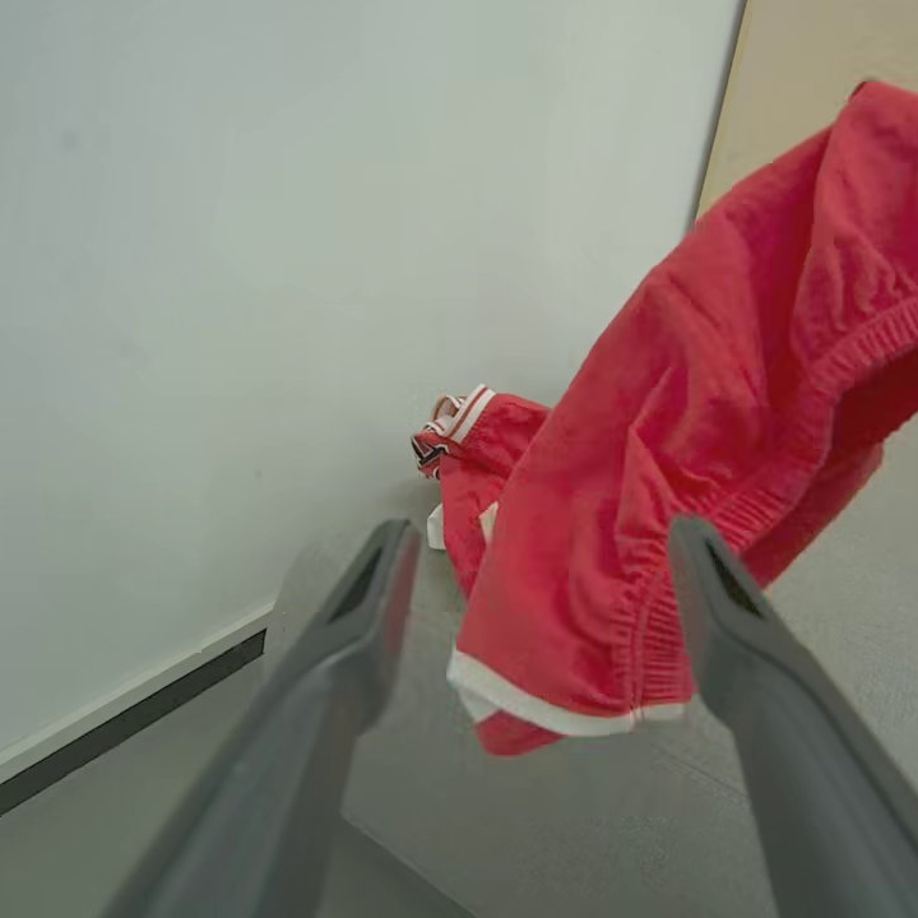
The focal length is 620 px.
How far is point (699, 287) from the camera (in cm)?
21.1
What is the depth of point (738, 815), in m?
0.357
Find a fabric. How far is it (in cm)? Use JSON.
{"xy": [842, 284], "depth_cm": 18.4}
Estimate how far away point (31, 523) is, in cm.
52.7
